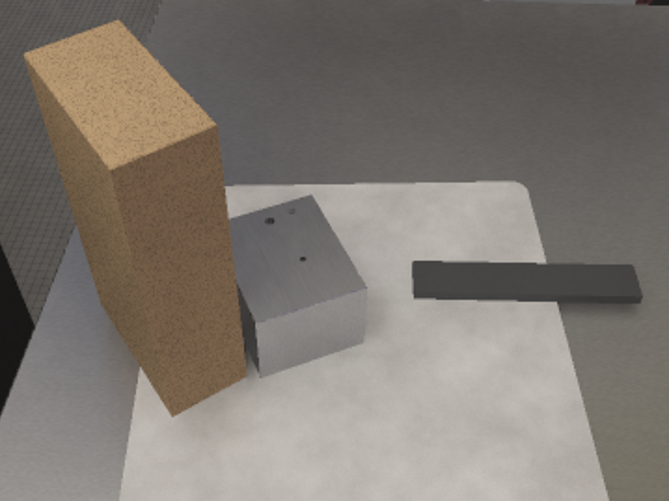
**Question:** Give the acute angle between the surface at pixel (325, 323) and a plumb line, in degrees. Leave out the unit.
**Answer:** 0

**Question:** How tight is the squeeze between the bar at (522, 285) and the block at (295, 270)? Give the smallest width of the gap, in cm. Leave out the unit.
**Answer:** 5.0

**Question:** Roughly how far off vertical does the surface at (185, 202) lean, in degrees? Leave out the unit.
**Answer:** 0

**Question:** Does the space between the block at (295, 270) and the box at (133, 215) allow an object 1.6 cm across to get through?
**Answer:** no

